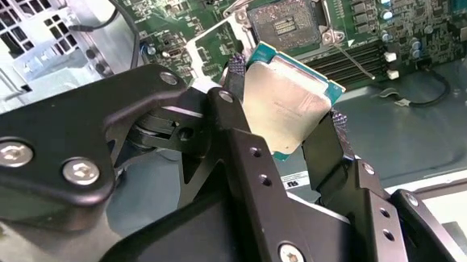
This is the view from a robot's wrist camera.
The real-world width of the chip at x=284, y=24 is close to six centimetres.
